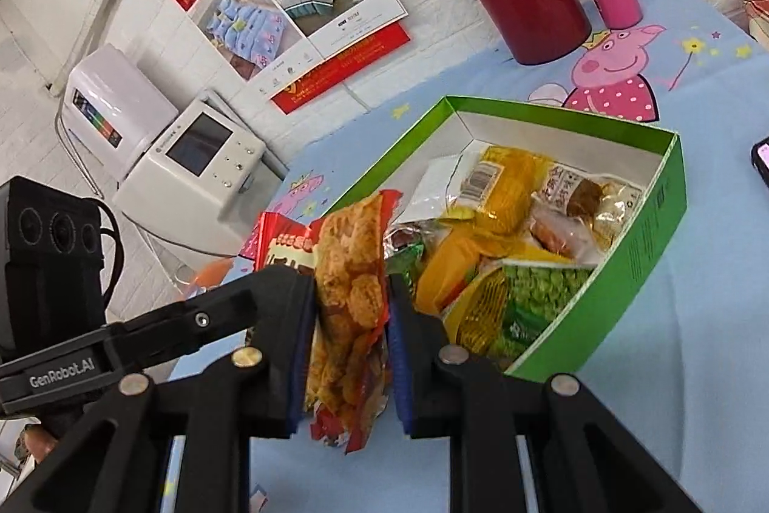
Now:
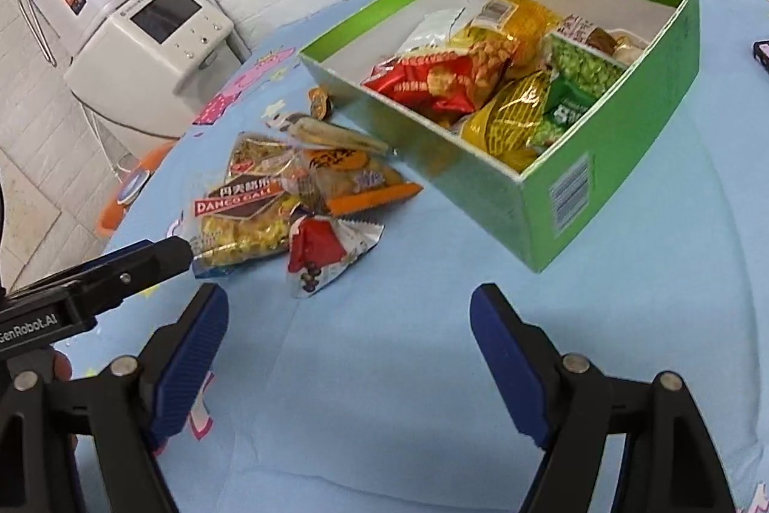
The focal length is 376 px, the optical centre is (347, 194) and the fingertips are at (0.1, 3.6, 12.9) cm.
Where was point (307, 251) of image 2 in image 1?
[324, 428]
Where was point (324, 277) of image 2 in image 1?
[342, 439]
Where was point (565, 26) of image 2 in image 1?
[549, 185]
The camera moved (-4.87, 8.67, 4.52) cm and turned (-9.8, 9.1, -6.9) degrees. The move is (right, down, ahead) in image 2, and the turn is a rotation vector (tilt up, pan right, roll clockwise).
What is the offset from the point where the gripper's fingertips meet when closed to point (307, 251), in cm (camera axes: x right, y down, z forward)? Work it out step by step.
Match in image 1: (324, 428)
Lens distortion: too large to triangulate
Depth by eye ≈ 20.9 cm
Right of the camera = (x - centre x) × depth / focal length = (307 - 347) × 20.9 / 376 = -2.2 cm
Down from the camera = (y - centre y) × depth / focal length = (251 - 194) × 20.9 / 376 = 3.2 cm
Offset = (right, down, depth) - fingertips = (-2.2, 3.2, 20.9) - (0.1, 3.6, 12.9) = (-2.3, -0.4, 8.0) cm
If I closed now, would that point be between the fingertips? no
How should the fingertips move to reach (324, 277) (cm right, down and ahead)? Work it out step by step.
Match in image 1: (342, 439)
Lens distortion: too large to triangulate
Depth by eye ≈ 21.7 cm
Right of the camera = (x - centre x) × depth / focal length = (324 - 347) × 21.7 / 376 = -1.3 cm
Down from the camera = (y - centre y) × depth / focal length = (277 - 194) × 21.7 / 376 = 4.8 cm
Offset = (right, down, depth) - fingertips = (-1.3, 4.8, 21.7) - (0.1, 3.6, 12.9) = (-1.4, 1.2, 8.8) cm
If I closed now, would that point be between the fingertips? no
